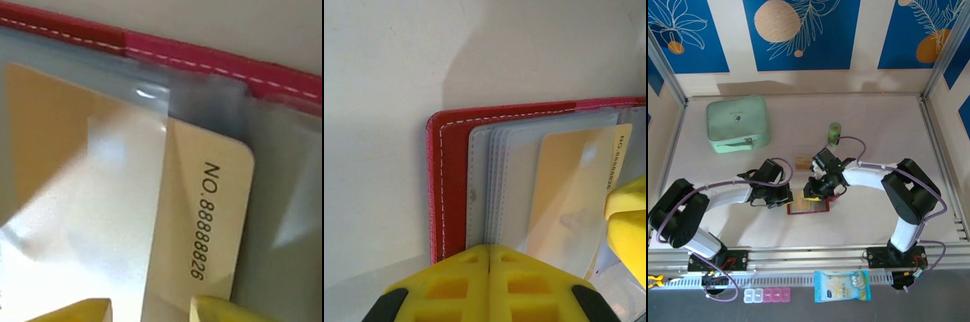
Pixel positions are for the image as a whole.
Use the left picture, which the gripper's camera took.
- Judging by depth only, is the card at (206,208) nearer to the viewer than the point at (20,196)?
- Yes
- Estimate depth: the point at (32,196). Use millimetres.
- Looks like 113 millimetres.
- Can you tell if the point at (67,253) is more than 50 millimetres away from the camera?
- Yes
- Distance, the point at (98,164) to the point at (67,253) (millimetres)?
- Straight line: 30 millimetres.
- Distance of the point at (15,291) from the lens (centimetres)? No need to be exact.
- About 14 centimetres from the camera.
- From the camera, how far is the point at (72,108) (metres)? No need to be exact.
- The depth is 0.09 metres.
